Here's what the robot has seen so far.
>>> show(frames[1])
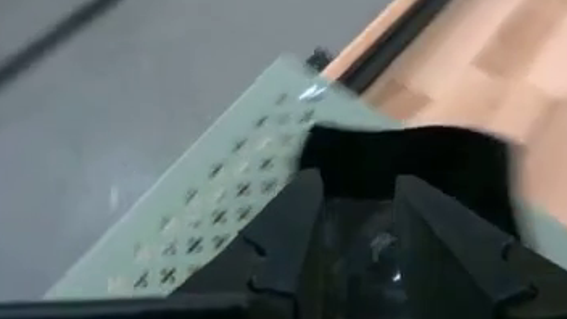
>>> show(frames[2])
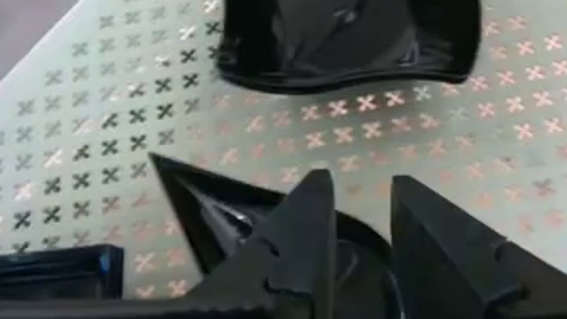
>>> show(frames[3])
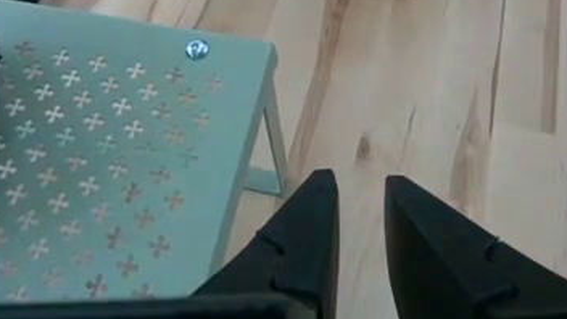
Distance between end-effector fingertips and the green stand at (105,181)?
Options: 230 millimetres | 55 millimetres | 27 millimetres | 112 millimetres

112 millimetres

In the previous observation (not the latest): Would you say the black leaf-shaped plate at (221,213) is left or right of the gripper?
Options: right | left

left

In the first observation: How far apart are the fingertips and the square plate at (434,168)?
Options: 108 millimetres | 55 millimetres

108 millimetres

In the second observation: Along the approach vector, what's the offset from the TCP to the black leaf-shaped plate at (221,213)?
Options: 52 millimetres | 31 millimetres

52 millimetres

